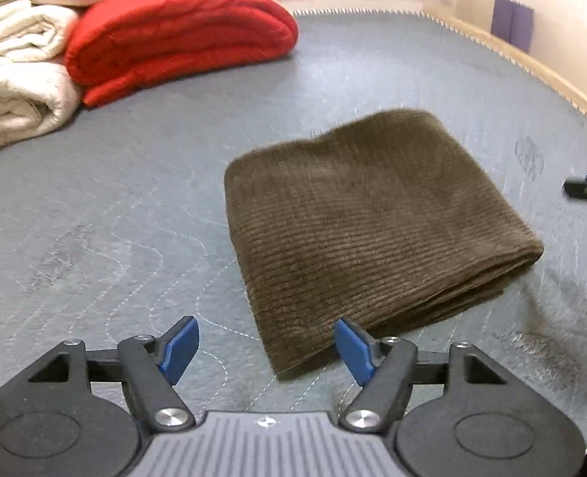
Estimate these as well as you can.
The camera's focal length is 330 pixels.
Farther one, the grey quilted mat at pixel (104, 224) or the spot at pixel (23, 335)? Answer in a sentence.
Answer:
The grey quilted mat at pixel (104, 224) sits farther back.
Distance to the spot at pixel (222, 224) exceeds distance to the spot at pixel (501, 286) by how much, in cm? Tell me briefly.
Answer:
8.8 centimeters behind.
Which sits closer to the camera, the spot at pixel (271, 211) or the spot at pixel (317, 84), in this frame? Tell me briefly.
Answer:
Should be the spot at pixel (271, 211).
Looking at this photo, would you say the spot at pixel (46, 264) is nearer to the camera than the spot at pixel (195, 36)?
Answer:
yes
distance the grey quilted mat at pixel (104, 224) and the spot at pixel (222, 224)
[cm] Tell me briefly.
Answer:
Approximately 17.3 centimeters.
